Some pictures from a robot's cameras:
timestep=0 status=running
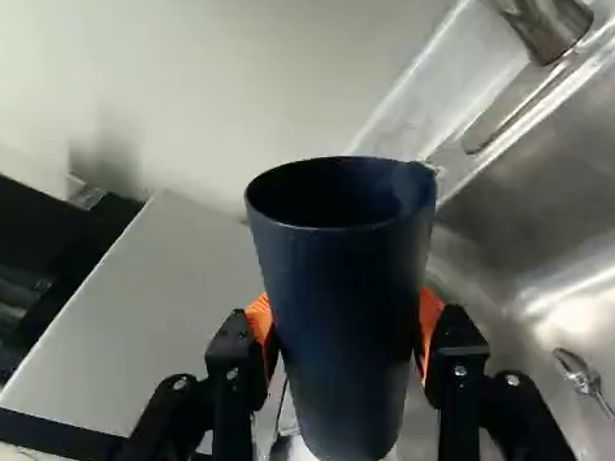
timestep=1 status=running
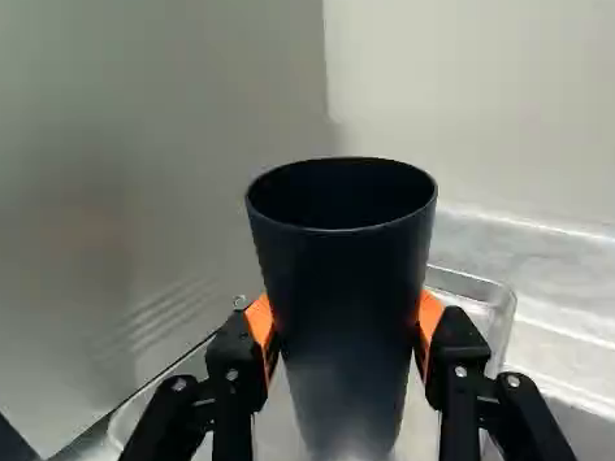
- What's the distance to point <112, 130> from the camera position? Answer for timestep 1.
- 8.1 inches
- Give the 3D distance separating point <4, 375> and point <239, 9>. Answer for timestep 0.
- 19.5 inches
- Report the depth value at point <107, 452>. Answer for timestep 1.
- 9.6 inches
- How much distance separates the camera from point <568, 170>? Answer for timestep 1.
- 11.6 inches
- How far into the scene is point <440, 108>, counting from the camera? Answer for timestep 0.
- 16.0 inches
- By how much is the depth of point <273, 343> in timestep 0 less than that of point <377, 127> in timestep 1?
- 9.9 inches
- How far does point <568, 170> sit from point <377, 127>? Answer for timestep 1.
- 8.8 inches
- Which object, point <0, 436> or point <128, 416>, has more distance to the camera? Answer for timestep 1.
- Point <128, 416>
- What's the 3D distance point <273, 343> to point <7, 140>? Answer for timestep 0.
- 30.0 inches
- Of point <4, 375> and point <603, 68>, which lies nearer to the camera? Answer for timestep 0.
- Point <603, 68>
